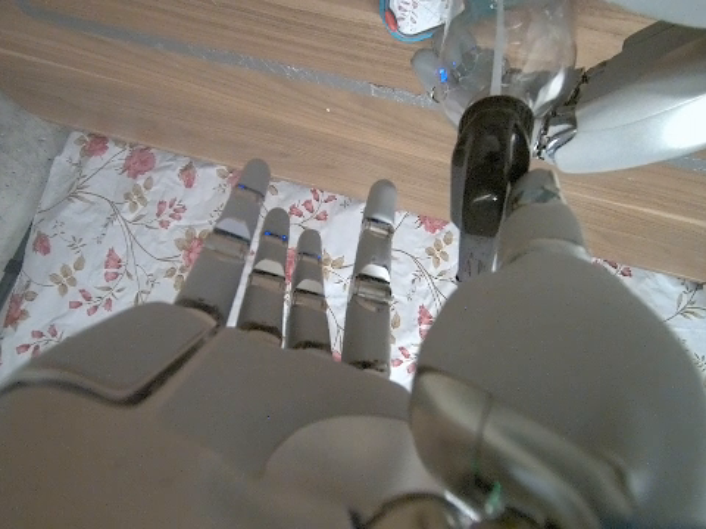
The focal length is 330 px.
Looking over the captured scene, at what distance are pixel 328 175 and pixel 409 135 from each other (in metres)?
0.184

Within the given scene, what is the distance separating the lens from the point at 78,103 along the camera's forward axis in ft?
1.774

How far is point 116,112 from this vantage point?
0.541m

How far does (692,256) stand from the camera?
0.551 meters

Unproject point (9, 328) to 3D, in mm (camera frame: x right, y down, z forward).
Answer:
(-594, 103, 551)

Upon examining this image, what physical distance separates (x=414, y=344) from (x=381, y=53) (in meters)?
0.429

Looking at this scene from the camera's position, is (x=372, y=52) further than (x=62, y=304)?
No

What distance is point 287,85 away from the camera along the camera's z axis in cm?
40.1

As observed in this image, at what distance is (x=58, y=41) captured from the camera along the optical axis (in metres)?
0.418

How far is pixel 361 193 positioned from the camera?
1.983 ft

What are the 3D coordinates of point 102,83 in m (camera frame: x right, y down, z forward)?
(-0.364, -0.243, 0.475)

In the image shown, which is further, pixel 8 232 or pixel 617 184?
pixel 8 232

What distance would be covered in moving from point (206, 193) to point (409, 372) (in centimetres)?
49.6

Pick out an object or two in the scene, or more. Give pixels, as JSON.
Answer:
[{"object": "dark pump cap", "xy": [489, 155]}]

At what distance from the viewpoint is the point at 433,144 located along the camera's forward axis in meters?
0.439

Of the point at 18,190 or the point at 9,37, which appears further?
the point at 18,190

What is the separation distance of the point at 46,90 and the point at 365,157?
523 millimetres

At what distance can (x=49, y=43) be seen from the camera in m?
0.423
